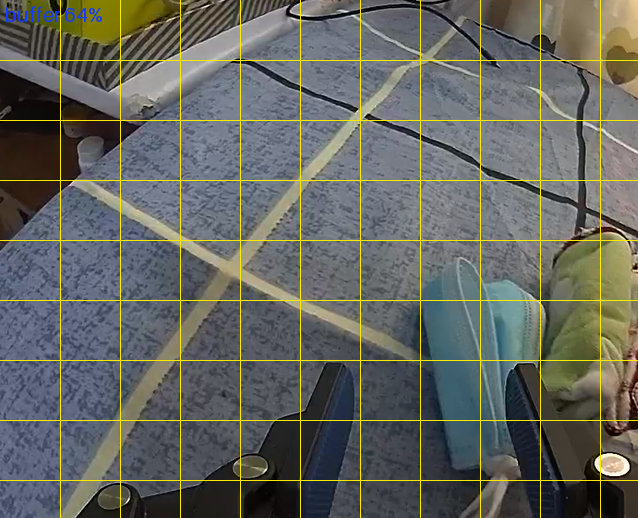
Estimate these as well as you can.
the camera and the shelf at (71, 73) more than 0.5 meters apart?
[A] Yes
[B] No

B

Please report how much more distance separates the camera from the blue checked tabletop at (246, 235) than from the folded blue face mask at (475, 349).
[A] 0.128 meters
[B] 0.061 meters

B

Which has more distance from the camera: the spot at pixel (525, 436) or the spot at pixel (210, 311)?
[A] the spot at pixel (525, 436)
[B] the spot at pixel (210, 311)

B

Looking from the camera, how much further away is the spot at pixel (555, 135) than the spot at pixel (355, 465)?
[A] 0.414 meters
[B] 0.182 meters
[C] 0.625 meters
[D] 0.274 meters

B

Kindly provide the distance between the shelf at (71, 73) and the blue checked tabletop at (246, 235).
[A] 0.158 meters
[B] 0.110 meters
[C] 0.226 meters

C

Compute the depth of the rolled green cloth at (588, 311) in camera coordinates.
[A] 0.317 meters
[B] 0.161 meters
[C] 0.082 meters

B

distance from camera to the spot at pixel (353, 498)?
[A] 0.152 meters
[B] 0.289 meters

A

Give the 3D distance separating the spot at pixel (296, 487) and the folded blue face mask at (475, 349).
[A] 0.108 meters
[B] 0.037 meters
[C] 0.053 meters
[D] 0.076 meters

A

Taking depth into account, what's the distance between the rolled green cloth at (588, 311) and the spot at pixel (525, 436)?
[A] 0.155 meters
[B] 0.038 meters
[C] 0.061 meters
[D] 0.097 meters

D

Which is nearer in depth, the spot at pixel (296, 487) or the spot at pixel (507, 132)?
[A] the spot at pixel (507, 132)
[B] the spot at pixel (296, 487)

B

